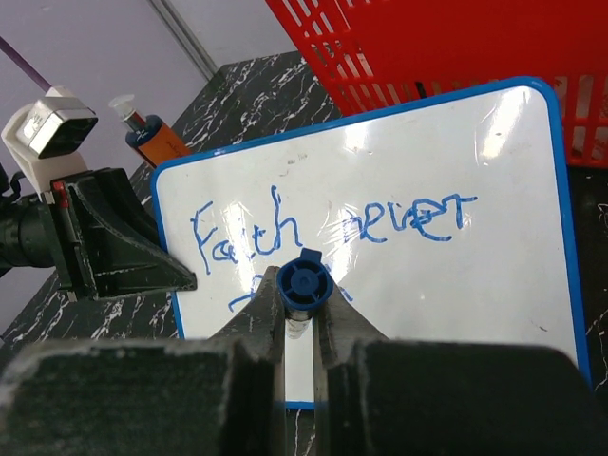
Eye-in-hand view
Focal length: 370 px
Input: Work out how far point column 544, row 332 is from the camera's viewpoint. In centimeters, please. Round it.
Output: 22
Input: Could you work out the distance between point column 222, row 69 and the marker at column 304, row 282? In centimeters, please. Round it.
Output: 88
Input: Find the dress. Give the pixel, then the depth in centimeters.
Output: not in frame
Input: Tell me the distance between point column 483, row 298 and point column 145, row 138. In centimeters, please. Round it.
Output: 43
